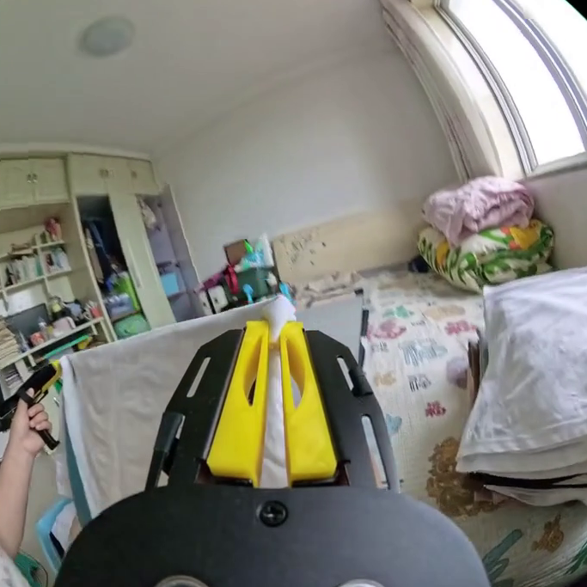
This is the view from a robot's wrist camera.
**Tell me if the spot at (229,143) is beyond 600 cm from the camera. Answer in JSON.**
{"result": false}

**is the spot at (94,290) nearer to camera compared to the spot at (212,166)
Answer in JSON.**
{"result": true}

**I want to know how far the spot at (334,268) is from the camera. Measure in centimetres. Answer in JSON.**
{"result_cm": 273}

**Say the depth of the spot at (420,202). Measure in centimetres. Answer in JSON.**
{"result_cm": 232}

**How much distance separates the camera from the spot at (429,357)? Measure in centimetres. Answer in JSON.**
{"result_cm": 71}

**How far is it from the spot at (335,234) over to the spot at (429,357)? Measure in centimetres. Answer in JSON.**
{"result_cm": 213}

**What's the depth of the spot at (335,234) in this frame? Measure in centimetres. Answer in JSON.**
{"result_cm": 267}

